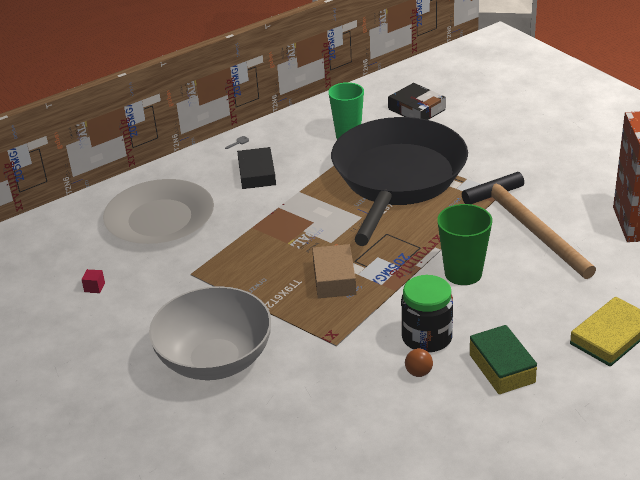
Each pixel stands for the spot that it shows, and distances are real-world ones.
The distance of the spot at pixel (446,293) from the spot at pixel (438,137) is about 0.52 m.
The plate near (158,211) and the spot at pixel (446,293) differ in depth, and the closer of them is the spot at pixel (446,293).
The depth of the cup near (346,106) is 2.05 m.
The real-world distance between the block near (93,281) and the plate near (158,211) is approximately 0.22 m.
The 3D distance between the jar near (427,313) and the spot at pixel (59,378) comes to 0.54 m.
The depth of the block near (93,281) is 1.78 m.
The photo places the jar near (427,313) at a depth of 1.60 m.
